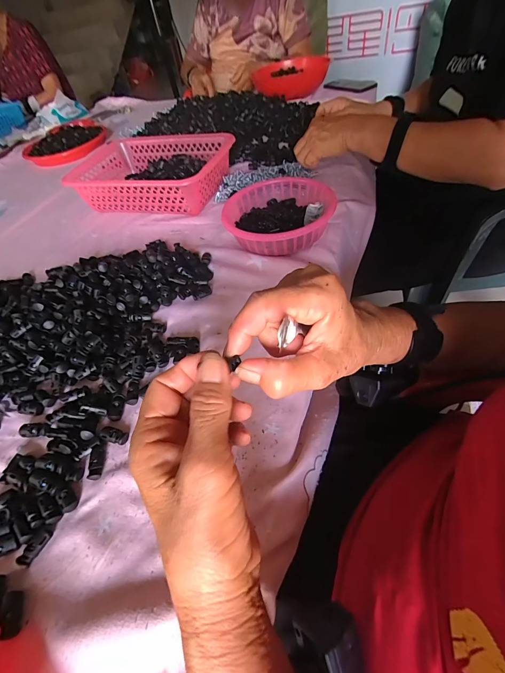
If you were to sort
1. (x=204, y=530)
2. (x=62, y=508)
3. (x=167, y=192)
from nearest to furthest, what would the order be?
1. (x=204, y=530)
2. (x=62, y=508)
3. (x=167, y=192)

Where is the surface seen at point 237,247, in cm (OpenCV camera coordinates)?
(-2.3, -14.0, 48.7)

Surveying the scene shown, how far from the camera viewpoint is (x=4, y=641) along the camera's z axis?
0.720 feet

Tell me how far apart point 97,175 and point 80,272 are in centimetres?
33.4

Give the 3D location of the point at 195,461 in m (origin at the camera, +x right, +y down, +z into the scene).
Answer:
(-0.028, 0.060, 0.149)

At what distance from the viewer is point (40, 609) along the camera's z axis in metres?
0.231

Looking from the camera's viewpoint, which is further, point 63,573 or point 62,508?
point 62,508

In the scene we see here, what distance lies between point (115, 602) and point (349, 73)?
2327mm

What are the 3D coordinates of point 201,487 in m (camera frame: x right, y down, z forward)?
(-0.024, 0.071, 0.145)

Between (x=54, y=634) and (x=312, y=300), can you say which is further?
(x=54, y=634)

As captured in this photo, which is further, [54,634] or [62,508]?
[62,508]

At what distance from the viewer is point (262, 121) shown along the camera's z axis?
2.511ft

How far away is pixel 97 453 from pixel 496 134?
0.628 metres

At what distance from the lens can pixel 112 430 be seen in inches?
12.33

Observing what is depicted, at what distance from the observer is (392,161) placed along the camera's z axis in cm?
52.0

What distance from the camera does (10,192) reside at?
767 mm

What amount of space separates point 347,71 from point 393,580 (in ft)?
7.436

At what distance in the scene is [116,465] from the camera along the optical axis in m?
0.297

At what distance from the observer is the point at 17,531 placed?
0.262m

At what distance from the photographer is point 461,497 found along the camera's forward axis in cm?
19.0

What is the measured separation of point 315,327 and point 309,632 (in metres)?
0.181

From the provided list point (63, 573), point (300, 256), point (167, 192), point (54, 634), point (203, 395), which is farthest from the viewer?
point (167, 192)

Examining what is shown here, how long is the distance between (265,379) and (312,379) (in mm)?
30
